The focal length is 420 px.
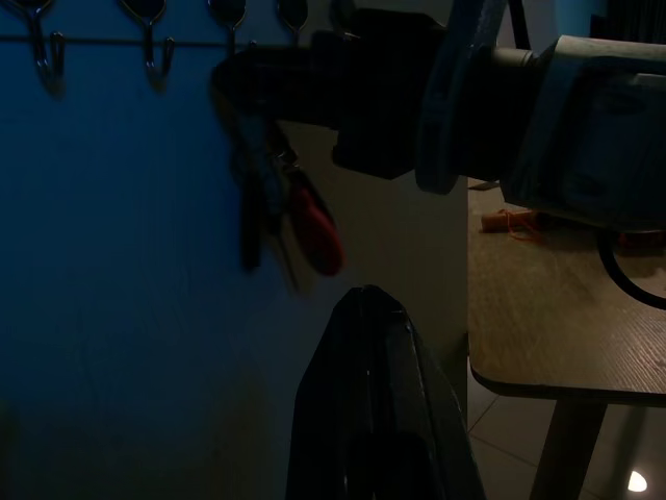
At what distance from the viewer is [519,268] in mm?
568

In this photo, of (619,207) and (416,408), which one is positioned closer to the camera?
(416,408)

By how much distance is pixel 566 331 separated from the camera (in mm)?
446

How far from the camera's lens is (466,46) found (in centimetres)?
12.3

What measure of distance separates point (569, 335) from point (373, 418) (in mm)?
449

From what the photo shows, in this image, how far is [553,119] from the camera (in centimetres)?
11.9

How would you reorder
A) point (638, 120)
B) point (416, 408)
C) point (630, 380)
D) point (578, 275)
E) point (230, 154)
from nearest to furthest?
point (416, 408)
point (638, 120)
point (230, 154)
point (630, 380)
point (578, 275)

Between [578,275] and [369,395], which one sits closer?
[369,395]

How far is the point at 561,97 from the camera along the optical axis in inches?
4.57

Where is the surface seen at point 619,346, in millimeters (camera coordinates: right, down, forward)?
(291, 97, 421)

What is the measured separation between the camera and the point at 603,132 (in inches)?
4.50

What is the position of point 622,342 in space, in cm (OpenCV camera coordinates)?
(29.7, 9.3, 42.4)

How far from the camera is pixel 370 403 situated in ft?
0.233

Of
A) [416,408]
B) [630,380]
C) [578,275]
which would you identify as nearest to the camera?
[416,408]

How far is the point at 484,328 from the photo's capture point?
1.510 feet

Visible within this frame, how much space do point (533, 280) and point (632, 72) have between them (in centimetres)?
47.0

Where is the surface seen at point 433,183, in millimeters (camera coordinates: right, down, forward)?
(34, -23, 144)

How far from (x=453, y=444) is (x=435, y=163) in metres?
0.096

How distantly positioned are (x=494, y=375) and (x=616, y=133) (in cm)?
33.0

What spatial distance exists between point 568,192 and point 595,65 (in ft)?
0.115

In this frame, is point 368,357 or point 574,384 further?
point 574,384

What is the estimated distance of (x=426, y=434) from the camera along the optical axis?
66 mm
